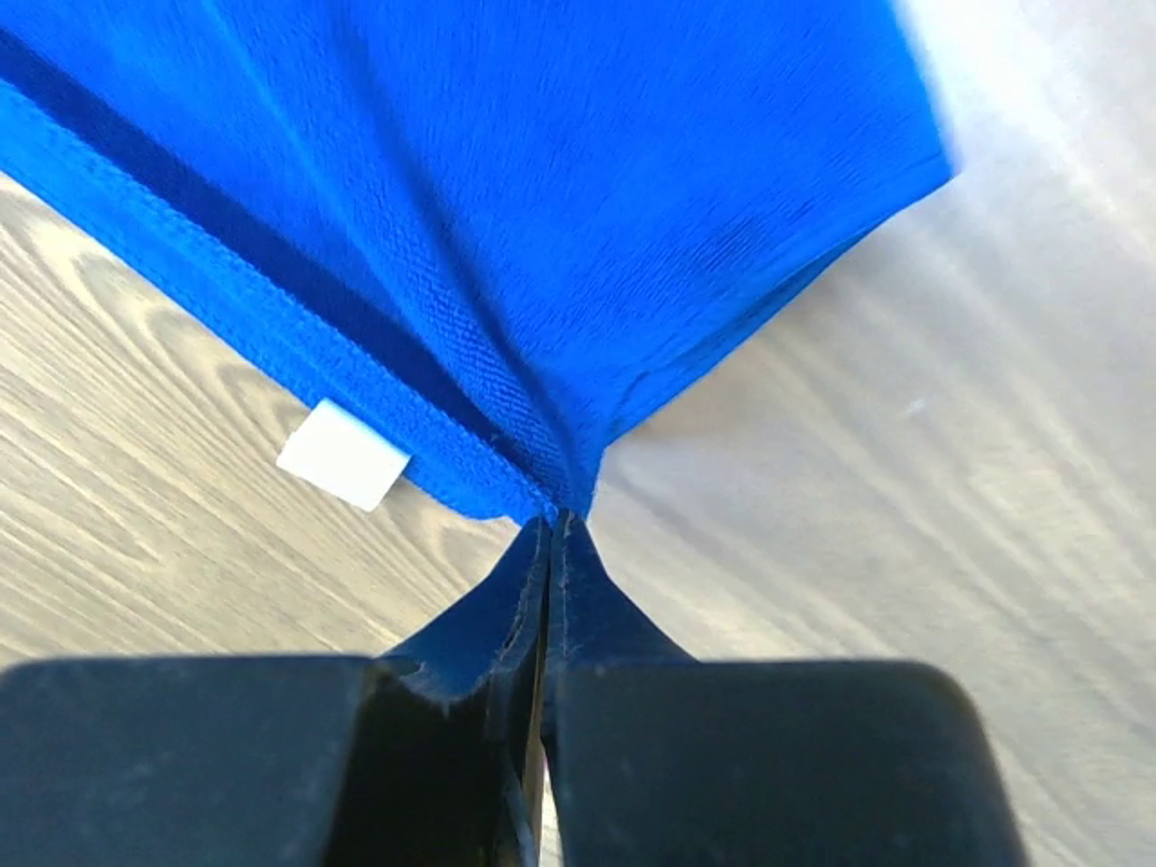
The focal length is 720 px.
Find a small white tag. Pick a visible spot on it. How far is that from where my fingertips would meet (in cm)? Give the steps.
Where the fingertips would meet: pixel (556, 531), depth ≈ 14.9 cm
Small white tag: pixel (344, 454), depth ≈ 17.3 cm
Ahead = object depth − fingertip depth = 17.3 − 14.9 = 2.4 cm
Right of the fingertips ≈ -5.2 cm
Down from the fingertips ≈ -1.5 cm
Distance = √(ahead² + right² + down²) = √(2.4² + (-5.2)² + (-1.5)²) = 5.9 cm
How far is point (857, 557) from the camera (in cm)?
17.7
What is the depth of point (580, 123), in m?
0.13
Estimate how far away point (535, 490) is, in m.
0.17
